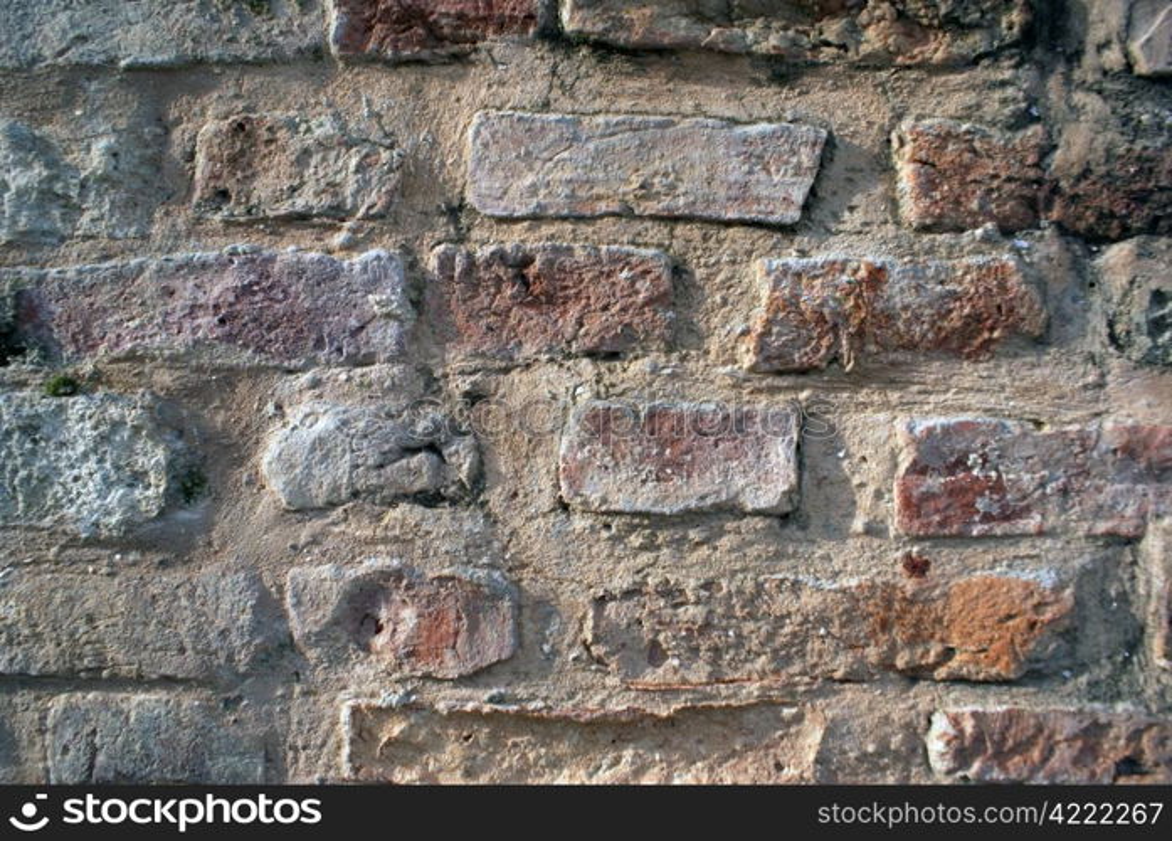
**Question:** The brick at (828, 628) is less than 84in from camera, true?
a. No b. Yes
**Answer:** b. Yes

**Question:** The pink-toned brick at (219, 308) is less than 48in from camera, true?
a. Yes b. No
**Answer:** a. Yes

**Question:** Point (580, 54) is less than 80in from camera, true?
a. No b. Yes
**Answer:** b. Yes

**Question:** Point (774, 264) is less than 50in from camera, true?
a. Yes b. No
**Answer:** a. Yes

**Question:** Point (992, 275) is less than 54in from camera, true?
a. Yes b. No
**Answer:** a. Yes

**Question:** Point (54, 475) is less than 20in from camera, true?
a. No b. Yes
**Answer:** a. No

